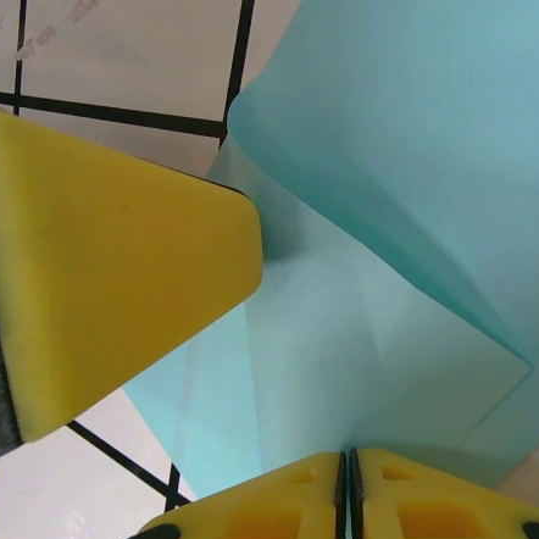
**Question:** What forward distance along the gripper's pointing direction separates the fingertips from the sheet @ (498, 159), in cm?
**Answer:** about 1.8 cm

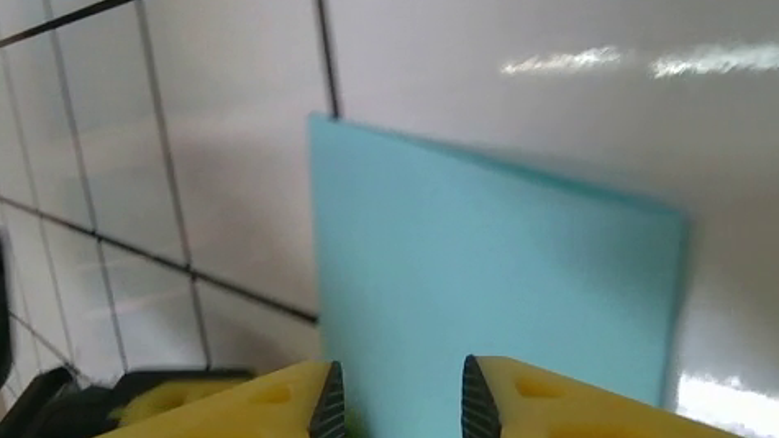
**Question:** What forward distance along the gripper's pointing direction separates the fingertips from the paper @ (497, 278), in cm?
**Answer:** about 3.4 cm

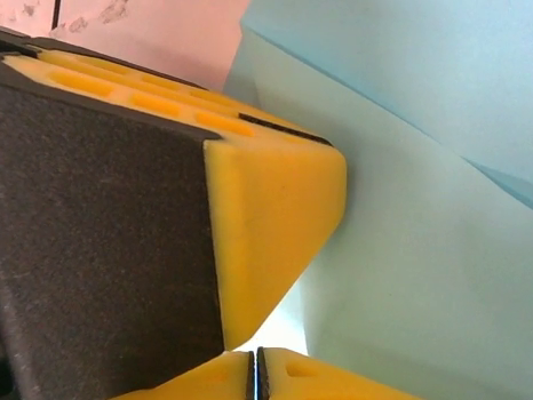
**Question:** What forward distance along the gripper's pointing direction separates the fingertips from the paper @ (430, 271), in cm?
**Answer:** about 0.7 cm

